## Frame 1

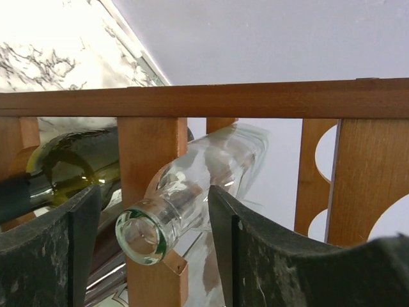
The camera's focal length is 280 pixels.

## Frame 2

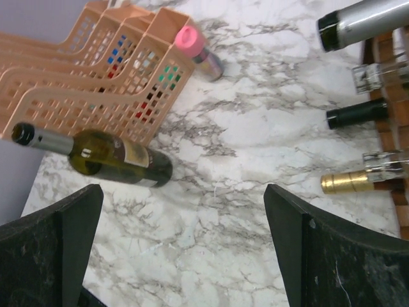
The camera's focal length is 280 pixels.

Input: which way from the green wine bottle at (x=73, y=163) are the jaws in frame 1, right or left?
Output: Right
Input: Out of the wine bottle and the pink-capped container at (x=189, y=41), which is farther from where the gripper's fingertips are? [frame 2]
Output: The pink-capped container
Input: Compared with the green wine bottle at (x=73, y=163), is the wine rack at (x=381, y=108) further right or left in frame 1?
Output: Right
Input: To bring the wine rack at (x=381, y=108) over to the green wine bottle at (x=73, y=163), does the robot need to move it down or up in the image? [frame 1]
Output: Down
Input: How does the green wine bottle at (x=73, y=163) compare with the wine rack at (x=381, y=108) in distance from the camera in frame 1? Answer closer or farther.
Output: Farther
